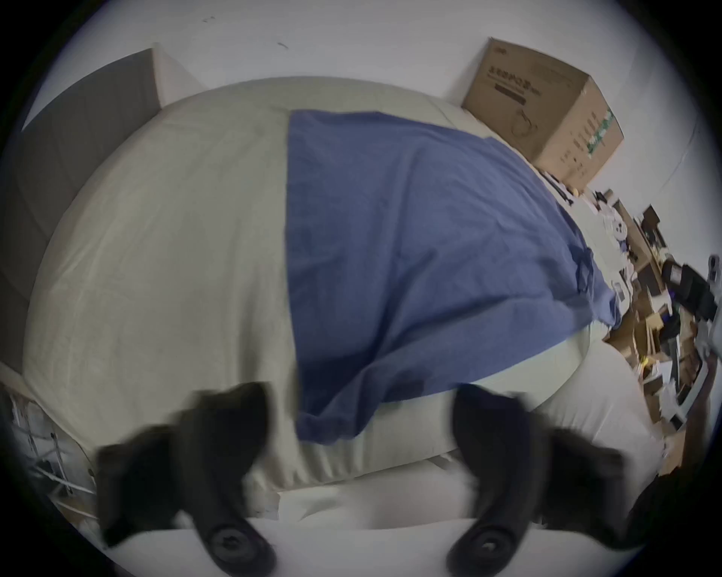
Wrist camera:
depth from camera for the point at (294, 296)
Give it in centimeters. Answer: ~14.1 centimeters.
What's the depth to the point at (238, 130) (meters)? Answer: ~0.240 meters.
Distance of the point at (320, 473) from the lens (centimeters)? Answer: ~10.3 centimeters.
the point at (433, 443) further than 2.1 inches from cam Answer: Yes.
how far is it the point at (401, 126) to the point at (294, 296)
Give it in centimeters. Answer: ~38.9 centimeters.
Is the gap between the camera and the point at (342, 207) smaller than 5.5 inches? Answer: No.
